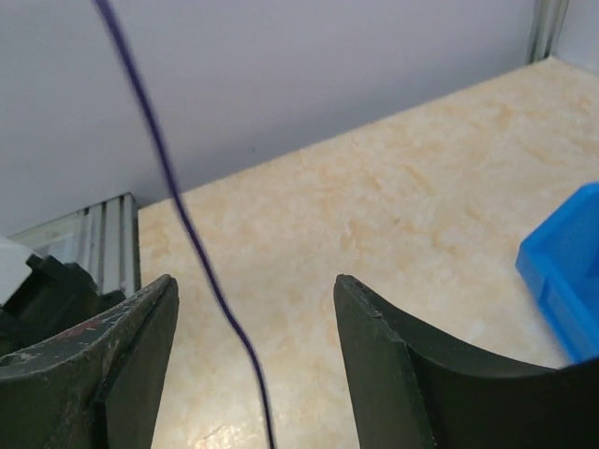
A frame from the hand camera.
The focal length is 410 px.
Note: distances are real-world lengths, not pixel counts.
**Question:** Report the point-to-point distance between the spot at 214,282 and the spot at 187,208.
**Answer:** Approximately 16.7 cm.

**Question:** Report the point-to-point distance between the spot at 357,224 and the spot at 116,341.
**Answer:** Approximately 42.5 cm.

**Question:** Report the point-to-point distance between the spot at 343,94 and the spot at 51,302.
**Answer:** Approximately 51.1 cm.

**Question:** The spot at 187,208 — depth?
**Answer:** The spot at 187,208 sits about 58.2 cm away.

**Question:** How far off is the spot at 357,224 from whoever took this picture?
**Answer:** That's 49.4 cm.

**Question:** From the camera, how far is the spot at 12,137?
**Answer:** 52.1 cm, roughly.

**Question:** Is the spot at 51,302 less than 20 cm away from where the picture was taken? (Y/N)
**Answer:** N

